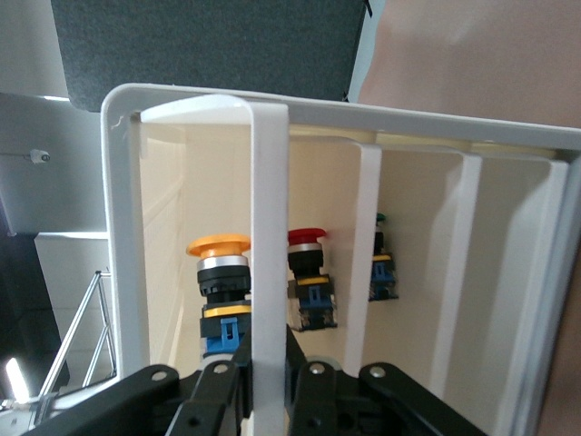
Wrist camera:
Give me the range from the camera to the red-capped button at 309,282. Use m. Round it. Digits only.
0.26
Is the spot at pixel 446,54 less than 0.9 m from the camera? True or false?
True
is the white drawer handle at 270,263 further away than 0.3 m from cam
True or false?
False
